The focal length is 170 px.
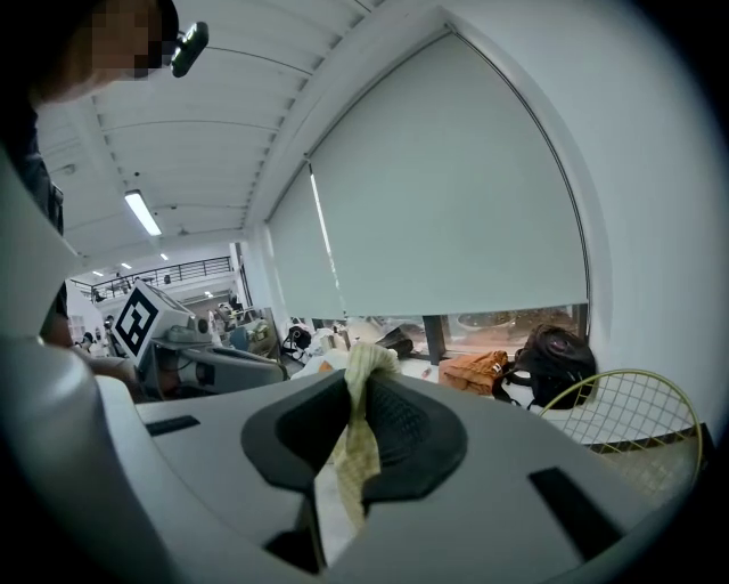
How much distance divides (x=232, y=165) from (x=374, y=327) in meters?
2.677

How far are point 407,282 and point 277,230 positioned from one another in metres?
2.329

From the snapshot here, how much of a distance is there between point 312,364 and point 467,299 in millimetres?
1372

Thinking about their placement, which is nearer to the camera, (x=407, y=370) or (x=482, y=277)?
(x=482, y=277)

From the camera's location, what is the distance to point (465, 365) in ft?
2.739

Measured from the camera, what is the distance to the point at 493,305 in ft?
2.484

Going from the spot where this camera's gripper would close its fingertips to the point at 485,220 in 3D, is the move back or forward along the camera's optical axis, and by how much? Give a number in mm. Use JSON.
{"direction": "forward", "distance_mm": 600}

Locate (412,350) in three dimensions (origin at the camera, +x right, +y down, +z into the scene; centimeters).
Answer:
(40.8, 50.3, 129.8)

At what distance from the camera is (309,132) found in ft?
4.304

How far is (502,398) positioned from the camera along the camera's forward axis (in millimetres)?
613

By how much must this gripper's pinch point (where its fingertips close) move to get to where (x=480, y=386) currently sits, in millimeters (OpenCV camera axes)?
(605, 444, 595)

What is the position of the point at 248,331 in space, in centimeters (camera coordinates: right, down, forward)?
(-182.7, 71.2, 247.2)

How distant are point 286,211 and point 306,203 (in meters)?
0.606

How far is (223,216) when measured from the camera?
8.472 ft

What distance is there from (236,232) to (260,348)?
258.3 cm

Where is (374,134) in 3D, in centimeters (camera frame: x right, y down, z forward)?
(9.1, -110.3, 100.0)

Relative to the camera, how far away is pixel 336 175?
1.358 meters

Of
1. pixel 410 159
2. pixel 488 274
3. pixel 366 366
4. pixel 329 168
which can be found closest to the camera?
pixel 366 366

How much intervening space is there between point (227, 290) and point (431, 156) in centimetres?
679.7

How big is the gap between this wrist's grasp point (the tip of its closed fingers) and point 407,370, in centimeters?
122.5

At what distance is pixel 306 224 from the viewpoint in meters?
1.842

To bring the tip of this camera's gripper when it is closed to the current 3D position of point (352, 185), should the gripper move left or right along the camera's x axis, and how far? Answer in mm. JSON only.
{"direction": "left", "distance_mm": 65}

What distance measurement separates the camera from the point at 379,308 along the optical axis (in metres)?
1.339

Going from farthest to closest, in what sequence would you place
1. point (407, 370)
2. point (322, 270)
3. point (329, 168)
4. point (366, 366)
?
point (322, 270) > point (329, 168) > point (407, 370) > point (366, 366)

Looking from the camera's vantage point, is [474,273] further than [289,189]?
No

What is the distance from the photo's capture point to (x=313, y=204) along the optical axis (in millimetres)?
1681

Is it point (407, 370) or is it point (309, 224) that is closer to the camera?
point (407, 370)
